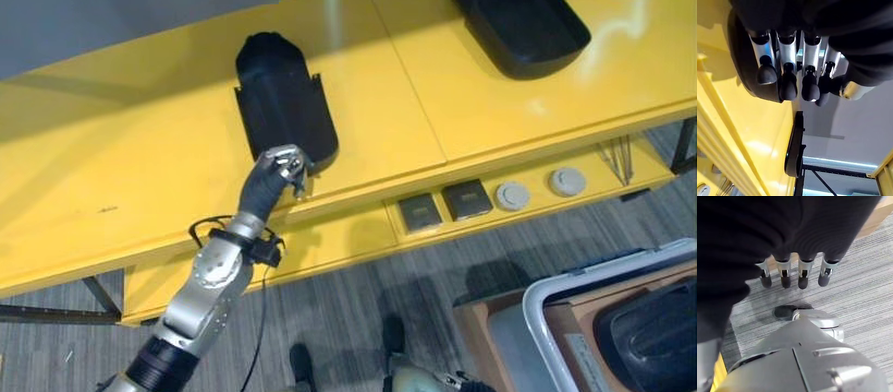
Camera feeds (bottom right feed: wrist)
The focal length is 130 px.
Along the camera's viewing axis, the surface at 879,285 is 60.9 centimetres out.
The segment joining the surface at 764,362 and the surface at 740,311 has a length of 57.3 centimetres.
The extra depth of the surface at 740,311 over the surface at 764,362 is 51.9 centimetres.
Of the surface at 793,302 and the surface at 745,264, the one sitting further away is the surface at 793,302.
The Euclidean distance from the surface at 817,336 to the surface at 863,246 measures 60.2 centimetres.
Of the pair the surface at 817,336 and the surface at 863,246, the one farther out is the surface at 863,246.
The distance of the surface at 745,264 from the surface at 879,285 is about 68.6 centimetres.
